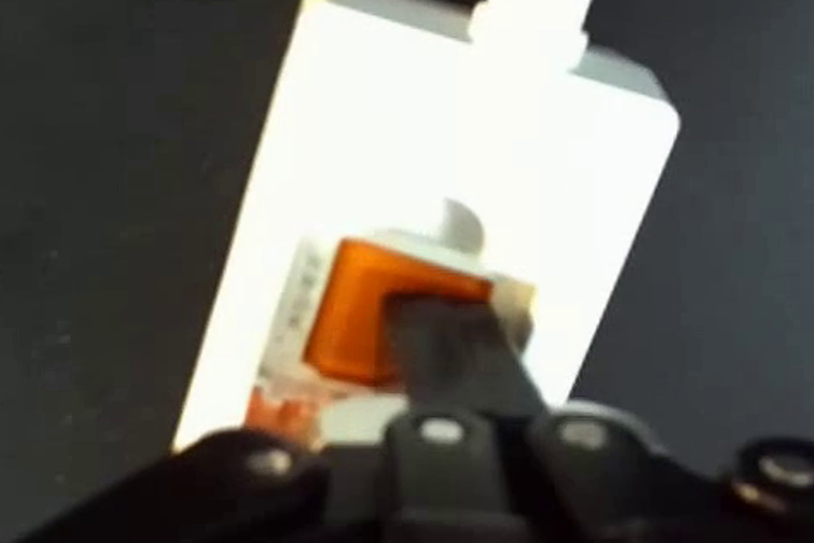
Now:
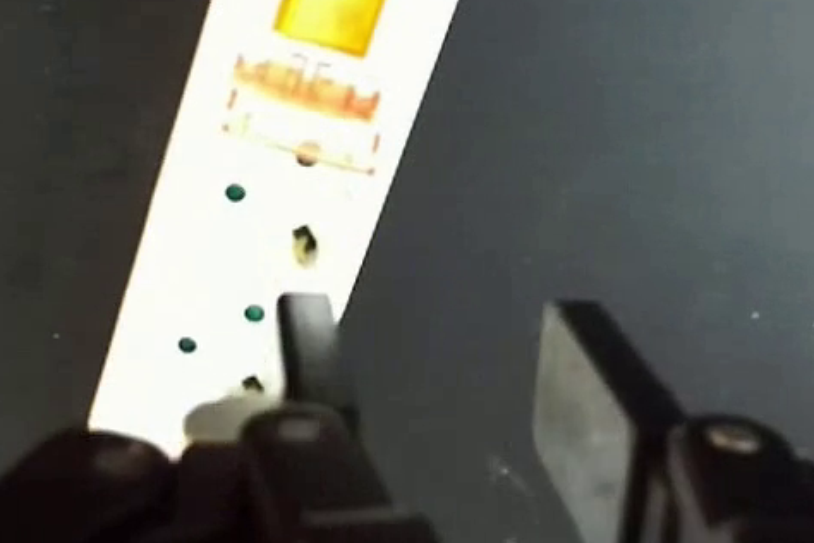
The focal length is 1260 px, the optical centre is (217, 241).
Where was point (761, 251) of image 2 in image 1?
out of view
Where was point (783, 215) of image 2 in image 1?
out of view
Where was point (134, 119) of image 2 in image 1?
hidden
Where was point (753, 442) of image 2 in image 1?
on the gripper
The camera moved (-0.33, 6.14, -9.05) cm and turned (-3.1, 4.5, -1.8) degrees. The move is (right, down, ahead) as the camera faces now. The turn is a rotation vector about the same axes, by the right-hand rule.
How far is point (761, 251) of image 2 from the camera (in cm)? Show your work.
Match in image 1: out of view, so can't triangulate
Depth ≈ 31.9 cm
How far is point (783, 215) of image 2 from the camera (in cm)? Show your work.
Match in image 1: out of view, so can't triangulate
Depth ≈ 31.5 cm
